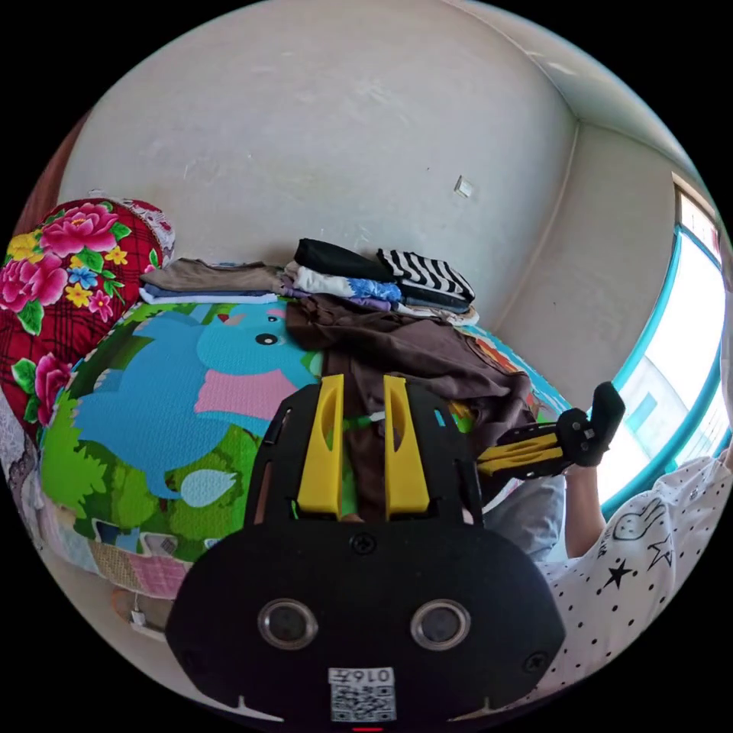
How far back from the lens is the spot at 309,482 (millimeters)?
67
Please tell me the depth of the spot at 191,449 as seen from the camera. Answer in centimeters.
21.6
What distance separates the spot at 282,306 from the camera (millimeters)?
622
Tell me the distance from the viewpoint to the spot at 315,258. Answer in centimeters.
66.6
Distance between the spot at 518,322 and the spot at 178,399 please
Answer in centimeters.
219.9
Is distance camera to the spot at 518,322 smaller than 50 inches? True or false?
False
